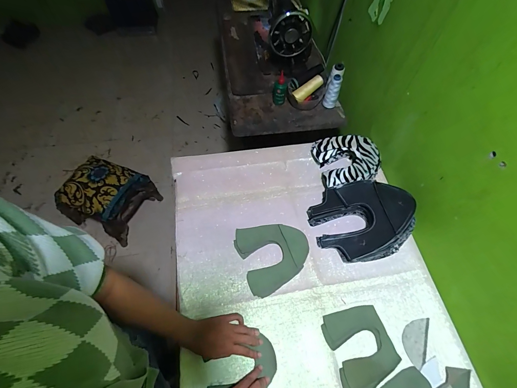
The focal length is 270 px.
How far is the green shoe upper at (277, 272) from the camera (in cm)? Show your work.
Edges: (234, 247), (309, 247)
True size ~ 18.3 cm
Apparent size = 309 - 234 = 75 px
Depth = focal length * true size / apparent size = 270 * 18.3 / 75 = 65.9 cm
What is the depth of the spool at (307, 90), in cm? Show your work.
Edges: (295, 98), (323, 79)
True size ~ 11.3 cm
Apparent size = sqrt((323 - 295)**2 + (98 - 79)**2) = 34 px
Depth = focal length * true size / apparent size = 270 * 11.3 / 34 = 89.7 cm
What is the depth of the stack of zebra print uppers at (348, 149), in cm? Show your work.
Edges: (316, 164), (378, 150)
True size ~ 18.2 cm
Apparent size = sqrt((378 - 316)**2 + (164 - 150)**2) = 64 px
Depth = focal length * true size / apparent size = 270 * 18.2 / 64 = 76.8 cm
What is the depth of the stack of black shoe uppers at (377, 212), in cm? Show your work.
Edges: (307, 220), (415, 220)
True size ~ 26.6 cm
Apparent size = 415 - 307 = 108 px
Depth = focal length * true size / apparent size = 270 * 26.6 / 108 = 66.5 cm
